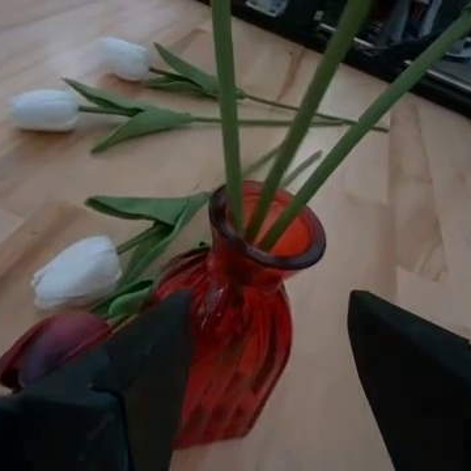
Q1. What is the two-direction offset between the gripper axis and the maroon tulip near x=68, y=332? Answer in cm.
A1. In the gripper's frame, pointing the fingers straight at the maroon tulip near x=68, y=332 calls for a shift of 7.7 centimeters left and 3.7 centimeters down.

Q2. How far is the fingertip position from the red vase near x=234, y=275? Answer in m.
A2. It measures 0.024 meters.

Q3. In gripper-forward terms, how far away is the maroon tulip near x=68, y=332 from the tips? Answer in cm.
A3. The maroon tulip near x=68, y=332 is 4.9 centimeters ahead.

